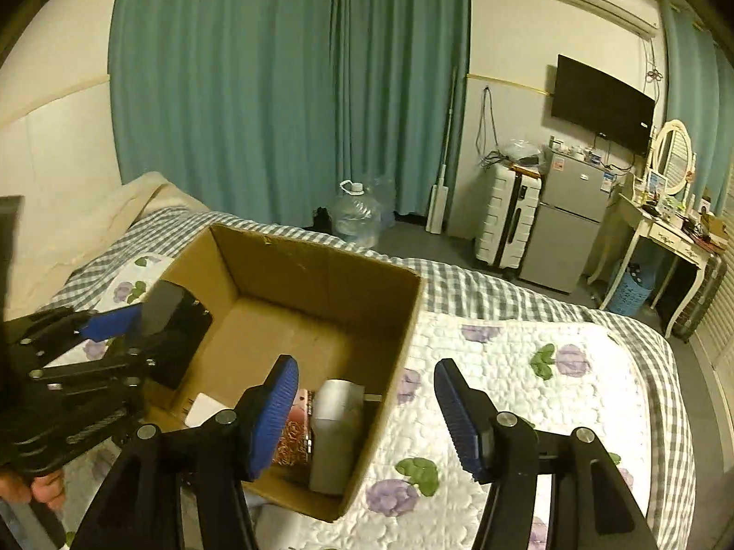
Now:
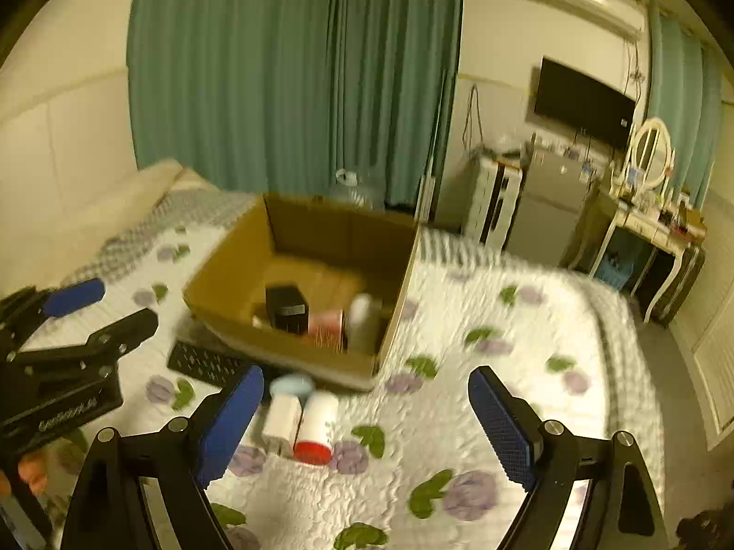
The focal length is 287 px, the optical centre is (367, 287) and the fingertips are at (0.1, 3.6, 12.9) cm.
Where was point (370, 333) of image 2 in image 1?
[345, 443]
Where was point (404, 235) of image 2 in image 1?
[403, 280]
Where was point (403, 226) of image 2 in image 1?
[398, 271]
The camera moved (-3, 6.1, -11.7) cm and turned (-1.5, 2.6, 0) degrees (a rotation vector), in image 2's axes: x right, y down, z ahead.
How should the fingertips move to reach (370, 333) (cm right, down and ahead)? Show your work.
Match in image 1: (345, 443)
Lens distortion: too large to triangulate
Estimated depth ≈ 33.3 cm
Right of the camera ≈ 0.5 cm
Down from the camera ≈ 5.4 cm
From the fingertips = (right, down, depth) - fingertips = (0.5, 5.4, 33.3) - (0.1, 3.6, 12.9) = (0.4, 1.8, 20.4) cm
Between the fingers? no
